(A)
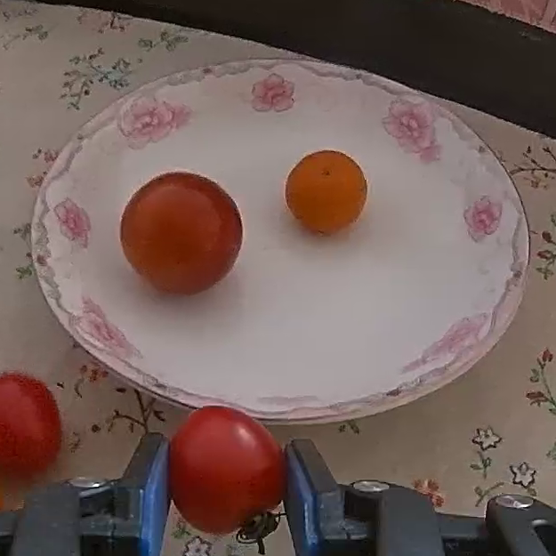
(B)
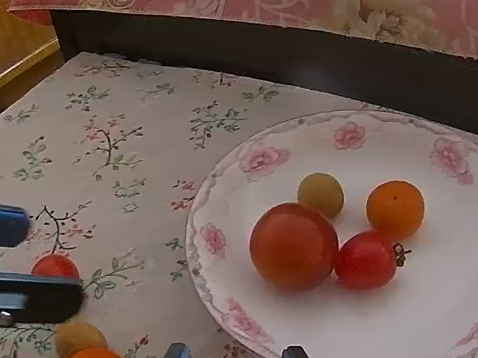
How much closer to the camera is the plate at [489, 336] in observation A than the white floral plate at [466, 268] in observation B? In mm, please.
42 mm
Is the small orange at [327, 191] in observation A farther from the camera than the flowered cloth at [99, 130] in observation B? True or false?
false
